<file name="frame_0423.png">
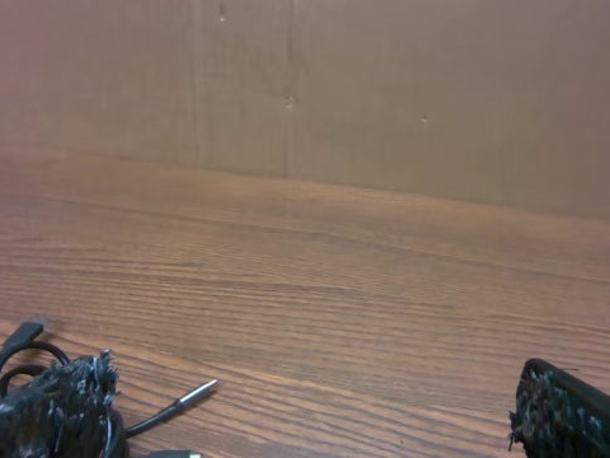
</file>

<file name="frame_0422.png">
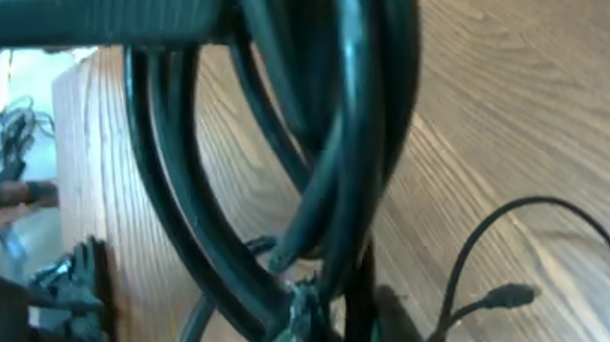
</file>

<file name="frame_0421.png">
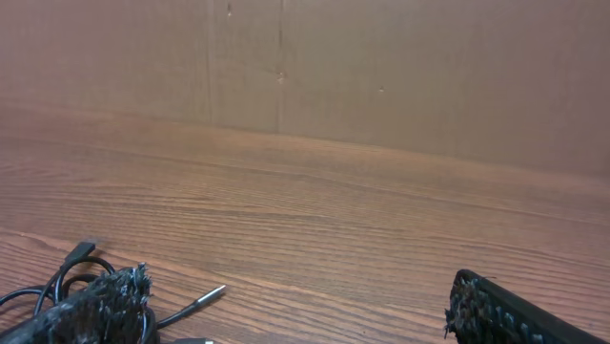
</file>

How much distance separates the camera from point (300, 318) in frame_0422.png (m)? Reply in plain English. Relative to the camera, point (300, 318) in frame_0422.png sits at a depth of 0.077 m.
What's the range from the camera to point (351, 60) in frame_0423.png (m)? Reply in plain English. The image puts point (351, 60) in frame_0423.png at a depth of 0.551 m.
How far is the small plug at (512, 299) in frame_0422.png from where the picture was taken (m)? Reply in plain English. The small plug at (512, 299) in frame_0422.png lies at roughly 0.347 m from the camera.
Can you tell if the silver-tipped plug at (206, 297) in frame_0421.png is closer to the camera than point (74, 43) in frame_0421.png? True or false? True
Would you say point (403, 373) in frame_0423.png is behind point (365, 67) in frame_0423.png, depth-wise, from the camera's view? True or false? False
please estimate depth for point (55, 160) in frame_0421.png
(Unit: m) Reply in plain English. The distance from the camera to point (55, 160) in frame_0421.png is 0.500 m.
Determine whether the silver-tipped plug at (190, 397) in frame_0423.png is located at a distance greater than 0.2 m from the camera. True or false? True
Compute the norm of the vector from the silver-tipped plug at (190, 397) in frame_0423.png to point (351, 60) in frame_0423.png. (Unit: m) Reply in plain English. A string stretched from the silver-tipped plug at (190, 397) in frame_0423.png to point (351, 60) in frame_0423.png would measure 0.454 m.
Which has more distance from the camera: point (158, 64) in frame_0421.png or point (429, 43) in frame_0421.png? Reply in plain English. Of the pair point (429, 43) in frame_0421.png and point (158, 64) in frame_0421.png, the one farther out is point (158, 64) in frame_0421.png.
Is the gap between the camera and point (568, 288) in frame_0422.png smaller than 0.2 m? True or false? False
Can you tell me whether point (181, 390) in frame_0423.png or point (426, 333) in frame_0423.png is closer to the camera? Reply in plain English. Of point (181, 390) in frame_0423.png and point (426, 333) in frame_0423.png, the shallower in depth is point (181, 390) in frame_0423.png.
